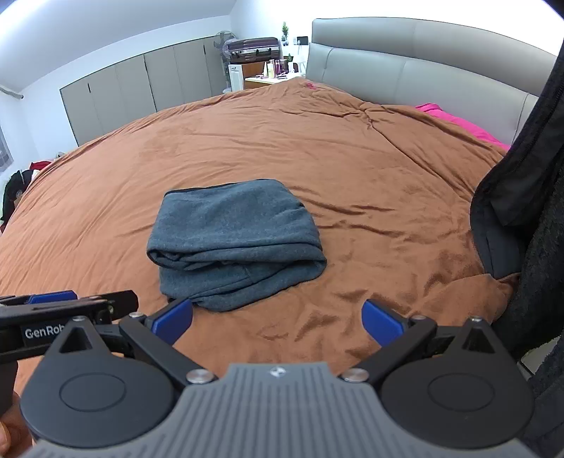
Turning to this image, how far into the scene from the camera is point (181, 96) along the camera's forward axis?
3.131 meters

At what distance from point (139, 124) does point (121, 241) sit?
981 millimetres

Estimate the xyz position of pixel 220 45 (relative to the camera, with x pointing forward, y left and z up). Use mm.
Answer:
(2614, 822, 2425)

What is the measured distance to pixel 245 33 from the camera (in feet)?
8.239

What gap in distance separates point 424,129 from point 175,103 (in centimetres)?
353.1

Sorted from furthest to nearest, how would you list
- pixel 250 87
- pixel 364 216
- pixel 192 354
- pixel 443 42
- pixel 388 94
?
1. pixel 250 87
2. pixel 388 94
3. pixel 443 42
4. pixel 364 216
5. pixel 192 354

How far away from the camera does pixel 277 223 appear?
0.402m

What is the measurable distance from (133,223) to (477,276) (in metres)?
0.671

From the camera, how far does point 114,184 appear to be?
0.646 metres

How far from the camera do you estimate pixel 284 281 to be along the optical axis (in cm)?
36.7

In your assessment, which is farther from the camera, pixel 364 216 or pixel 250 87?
pixel 250 87

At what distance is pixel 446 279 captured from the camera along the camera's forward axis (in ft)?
1.131

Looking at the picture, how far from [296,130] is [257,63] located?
5.754 feet

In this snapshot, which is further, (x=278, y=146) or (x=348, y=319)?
(x=278, y=146)

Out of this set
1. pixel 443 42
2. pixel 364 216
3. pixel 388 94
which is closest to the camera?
pixel 364 216

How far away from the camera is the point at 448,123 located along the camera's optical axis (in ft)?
2.131

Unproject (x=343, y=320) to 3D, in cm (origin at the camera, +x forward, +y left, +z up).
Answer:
(32.2, -7.7, -11.0)

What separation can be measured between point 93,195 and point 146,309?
49.9 cm

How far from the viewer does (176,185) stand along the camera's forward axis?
1.990ft

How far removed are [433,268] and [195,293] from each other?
36.1 cm

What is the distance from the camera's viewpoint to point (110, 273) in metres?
0.410

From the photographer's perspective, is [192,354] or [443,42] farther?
[443,42]

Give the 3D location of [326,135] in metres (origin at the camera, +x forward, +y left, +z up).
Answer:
(0.779, -0.133, 0.317)
